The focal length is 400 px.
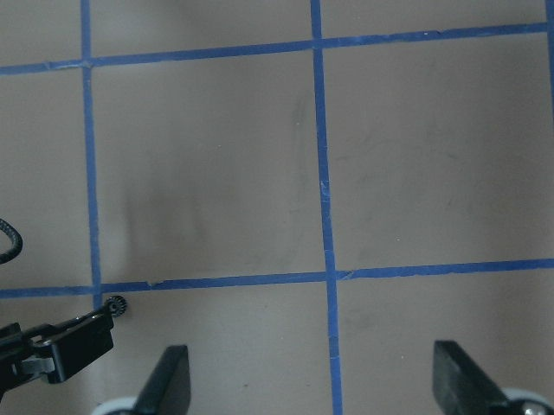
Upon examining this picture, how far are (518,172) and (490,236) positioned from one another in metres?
0.07

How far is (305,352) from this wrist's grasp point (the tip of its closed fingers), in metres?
0.27

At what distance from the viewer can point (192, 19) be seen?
0.42m

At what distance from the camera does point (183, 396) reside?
13.7cm

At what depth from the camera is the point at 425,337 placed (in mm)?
412

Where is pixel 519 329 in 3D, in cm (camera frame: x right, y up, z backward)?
(24.5, -12.5, -40.8)

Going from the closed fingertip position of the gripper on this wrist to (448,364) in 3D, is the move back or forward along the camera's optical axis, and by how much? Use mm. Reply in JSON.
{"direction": "back", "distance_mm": 29}

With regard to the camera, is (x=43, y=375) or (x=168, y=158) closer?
(x=43, y=375)

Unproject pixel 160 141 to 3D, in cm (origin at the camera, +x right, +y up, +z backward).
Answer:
(-12.4, 6.9, -42.2)

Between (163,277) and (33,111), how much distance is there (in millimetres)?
226

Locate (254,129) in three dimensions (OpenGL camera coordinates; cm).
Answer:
(-2.5, 8.1, -41.7)

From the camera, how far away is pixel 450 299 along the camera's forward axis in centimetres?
41.1

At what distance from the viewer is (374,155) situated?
41.3cm

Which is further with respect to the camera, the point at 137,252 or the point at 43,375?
the point at 137,252

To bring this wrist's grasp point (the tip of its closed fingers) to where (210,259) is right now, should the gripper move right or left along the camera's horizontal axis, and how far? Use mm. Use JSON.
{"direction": "left", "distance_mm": 83}

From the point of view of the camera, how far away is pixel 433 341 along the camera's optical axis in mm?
412

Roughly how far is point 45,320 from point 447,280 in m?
0.42

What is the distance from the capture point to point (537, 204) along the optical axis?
16.00 inches

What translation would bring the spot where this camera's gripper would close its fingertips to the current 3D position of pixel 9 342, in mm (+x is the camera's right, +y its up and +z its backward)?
(-192, -33, -107)

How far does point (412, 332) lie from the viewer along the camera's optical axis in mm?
413

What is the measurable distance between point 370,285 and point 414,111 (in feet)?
0.60

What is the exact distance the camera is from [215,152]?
41.9cm

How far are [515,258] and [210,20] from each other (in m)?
0.40

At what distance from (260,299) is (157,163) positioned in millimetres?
179

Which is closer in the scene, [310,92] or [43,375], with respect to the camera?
[43,375]
